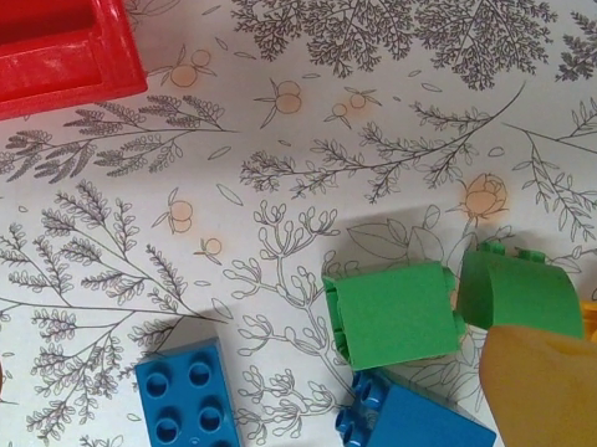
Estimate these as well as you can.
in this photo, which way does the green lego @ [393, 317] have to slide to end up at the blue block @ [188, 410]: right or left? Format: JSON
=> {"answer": "left"}
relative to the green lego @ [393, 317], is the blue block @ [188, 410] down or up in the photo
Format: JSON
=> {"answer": "down"}
